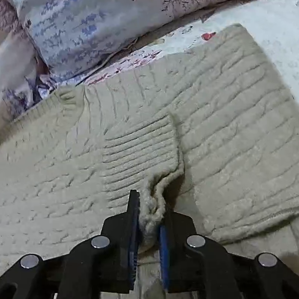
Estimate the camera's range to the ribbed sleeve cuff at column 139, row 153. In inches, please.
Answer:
5.4 inches.
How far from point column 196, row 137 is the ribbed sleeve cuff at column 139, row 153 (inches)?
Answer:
1.4 inches.
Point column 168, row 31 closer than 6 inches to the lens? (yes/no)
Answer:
No.
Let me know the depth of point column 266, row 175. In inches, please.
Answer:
3.6 inches.
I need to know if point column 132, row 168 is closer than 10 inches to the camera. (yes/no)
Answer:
Yes.
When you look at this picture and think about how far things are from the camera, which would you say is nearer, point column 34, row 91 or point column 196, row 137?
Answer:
Point column 196, row 137.
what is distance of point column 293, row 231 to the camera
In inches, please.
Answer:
3.1 inches.
